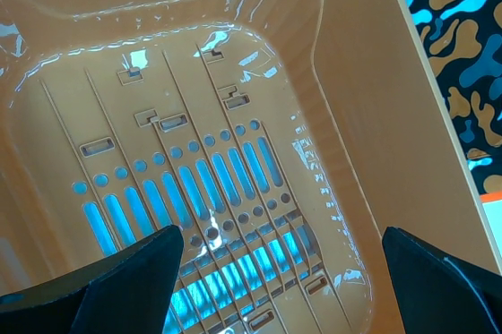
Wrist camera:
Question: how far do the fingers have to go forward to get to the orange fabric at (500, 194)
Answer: That'd be 13.9 cm.

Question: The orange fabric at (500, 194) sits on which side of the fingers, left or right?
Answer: The answer is right.

